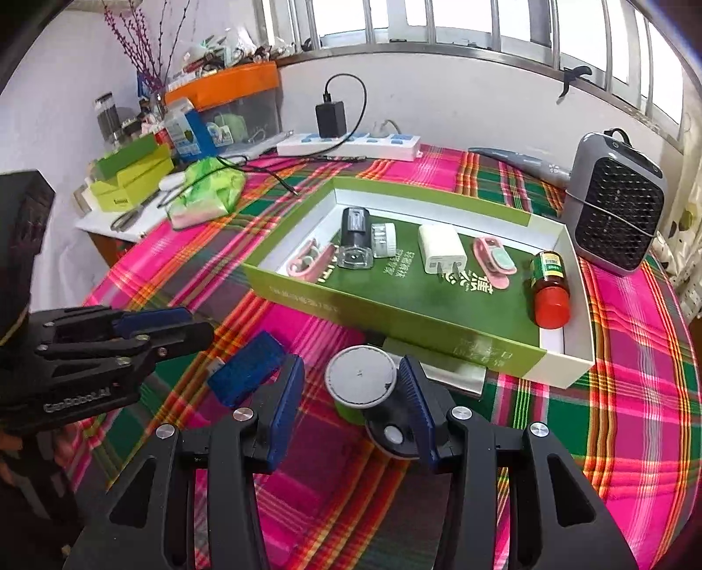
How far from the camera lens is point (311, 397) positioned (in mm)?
148

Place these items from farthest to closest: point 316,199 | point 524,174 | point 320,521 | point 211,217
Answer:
point 524,174
point 211,217
point 316,199
point 320,521

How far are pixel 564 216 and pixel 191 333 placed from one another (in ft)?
1.076

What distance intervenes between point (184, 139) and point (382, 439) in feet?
2.325

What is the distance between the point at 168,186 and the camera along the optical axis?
0.425 m

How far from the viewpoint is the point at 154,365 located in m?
0.103

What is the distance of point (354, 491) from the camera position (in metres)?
0.109

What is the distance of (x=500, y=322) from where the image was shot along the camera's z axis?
0.166m

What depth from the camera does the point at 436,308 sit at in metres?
0.180

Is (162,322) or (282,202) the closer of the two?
(162,322)

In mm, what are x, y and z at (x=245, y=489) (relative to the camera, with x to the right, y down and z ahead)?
(-25, 46, 48)

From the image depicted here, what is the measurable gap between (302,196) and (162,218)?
25.4cm

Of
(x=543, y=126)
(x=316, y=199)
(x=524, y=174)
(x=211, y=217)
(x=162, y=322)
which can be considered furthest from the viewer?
(x=543, y=126)

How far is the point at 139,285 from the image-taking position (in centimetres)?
23.8

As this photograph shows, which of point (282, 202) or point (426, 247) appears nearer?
point (426, 247)

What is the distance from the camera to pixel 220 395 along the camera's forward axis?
138 mm

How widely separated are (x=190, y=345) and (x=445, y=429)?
0.439 ft

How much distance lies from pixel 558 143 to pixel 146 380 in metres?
0.764

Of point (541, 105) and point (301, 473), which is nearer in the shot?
point (301, 473)

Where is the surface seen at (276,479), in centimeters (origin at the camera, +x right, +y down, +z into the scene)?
(-3.8, 9.9, 11.5)

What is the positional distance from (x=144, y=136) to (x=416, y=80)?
0.586 meters

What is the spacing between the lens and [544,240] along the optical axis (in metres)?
0.203

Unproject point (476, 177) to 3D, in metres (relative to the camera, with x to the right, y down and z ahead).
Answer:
(0.182, -0.167, 0.330)
